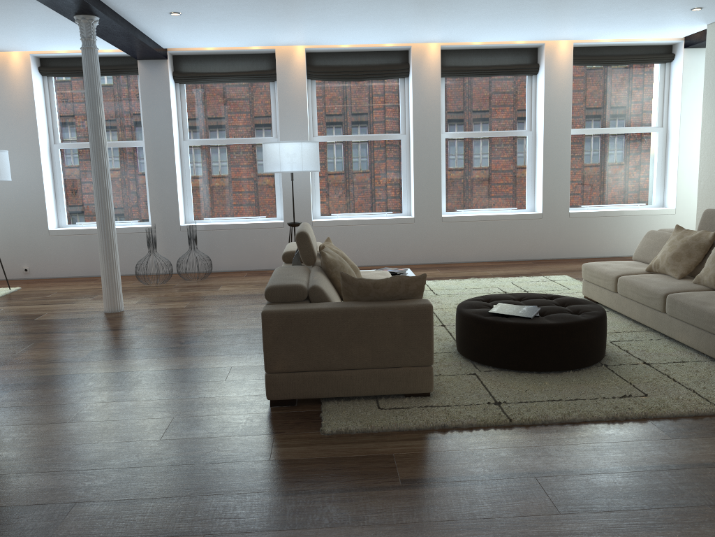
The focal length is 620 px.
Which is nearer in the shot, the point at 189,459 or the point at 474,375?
the point at 189,459

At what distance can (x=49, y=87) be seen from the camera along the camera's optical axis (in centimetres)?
858

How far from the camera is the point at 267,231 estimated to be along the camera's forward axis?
8691 millimetres

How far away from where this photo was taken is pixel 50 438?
333 cm

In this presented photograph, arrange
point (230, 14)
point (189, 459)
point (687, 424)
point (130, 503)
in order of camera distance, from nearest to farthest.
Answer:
point (130, 503)
point (189, 459)
point (687, 424)
point (230, 14)

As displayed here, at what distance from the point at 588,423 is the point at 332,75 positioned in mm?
6579

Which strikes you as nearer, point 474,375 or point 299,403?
point 299,403

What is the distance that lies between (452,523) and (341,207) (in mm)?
6905

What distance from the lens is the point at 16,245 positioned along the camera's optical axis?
8535 mm

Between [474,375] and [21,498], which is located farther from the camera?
[474,375]

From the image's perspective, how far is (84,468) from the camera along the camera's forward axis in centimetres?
296

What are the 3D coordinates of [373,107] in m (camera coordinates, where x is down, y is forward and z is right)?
(-2.30, 8.87, 0.22)

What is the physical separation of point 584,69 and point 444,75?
6.75 ft

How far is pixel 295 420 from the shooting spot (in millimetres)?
3458

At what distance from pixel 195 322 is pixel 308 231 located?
1779 millimetres

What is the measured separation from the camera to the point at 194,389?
400 cm

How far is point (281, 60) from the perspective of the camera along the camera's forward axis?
8342 mm

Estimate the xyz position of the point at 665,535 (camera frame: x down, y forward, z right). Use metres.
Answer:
(0.99, 2.29, 1.14)

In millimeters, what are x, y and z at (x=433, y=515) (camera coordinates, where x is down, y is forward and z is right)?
(987, 2475, 306)

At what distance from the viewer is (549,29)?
7.58m

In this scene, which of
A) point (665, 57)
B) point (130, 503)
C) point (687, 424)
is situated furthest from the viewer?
point (665, 57)

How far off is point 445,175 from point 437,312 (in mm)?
3706

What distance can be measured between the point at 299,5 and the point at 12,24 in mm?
3096
